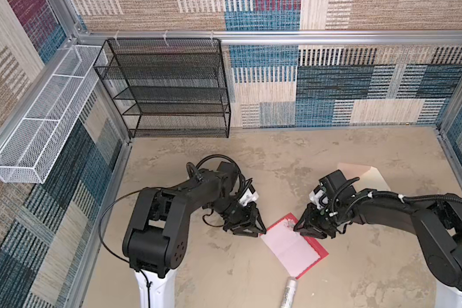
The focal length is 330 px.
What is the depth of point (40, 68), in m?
0.824
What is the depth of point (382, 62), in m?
1.063
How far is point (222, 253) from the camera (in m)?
0.936
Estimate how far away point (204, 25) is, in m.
0.947
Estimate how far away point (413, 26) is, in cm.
96.3
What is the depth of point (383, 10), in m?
0.923
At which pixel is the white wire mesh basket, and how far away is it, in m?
(27, 155), 0.713 m
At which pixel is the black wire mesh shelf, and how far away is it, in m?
(162, 88), 1.117 m
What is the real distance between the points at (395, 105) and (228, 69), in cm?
60.8
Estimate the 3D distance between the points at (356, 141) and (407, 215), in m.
0.637
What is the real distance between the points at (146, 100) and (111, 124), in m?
0.156
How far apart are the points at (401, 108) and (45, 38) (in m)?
1.110
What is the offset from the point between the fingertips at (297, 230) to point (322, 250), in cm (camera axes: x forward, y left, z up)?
-1.8, -6.8, -5.3
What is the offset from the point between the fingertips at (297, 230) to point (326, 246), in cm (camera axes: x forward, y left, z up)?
-2.5, -7.7, -3.9
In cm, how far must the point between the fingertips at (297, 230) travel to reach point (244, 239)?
15.6
